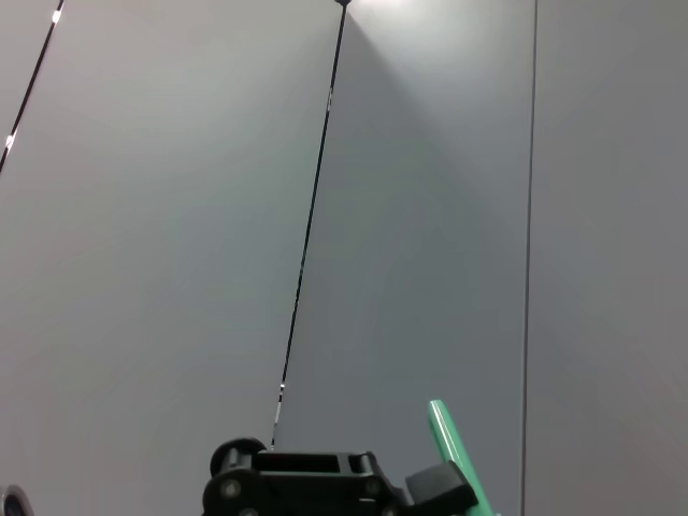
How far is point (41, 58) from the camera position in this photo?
31.00 inches

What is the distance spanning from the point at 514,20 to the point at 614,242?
330 mm

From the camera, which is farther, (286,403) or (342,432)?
(286,403)

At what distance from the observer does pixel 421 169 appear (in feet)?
2.671

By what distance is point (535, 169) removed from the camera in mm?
659

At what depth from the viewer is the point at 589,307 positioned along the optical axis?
55.6 cm

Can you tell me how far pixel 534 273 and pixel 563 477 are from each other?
186mm

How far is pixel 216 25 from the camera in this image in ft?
3.128

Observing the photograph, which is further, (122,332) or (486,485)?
(122,332)

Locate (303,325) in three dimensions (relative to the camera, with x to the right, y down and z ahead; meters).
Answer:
(-0.067, 0.092, 0.911)

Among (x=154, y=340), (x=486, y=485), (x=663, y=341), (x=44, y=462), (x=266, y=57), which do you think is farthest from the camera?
(x=266, y=57)

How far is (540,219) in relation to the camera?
0.633 metres

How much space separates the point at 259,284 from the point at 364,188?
19.9 centimetres

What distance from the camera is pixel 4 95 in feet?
2.472

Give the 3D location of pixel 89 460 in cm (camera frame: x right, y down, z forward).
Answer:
(-28.8, 22.2, 72.5)

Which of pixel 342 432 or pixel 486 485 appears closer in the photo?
pixel 486 485

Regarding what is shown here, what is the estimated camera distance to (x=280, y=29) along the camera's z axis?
1.031m

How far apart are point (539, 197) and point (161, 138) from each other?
500mm

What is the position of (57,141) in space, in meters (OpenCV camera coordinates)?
(-0.350, -0.141, 0.783)

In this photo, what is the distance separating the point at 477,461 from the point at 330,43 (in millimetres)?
760

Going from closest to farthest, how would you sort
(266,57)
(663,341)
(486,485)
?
1. (663,341)
2. (486,485)
3. (266,57)

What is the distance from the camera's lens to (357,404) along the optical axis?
760 millimetres

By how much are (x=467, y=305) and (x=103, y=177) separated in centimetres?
47.0
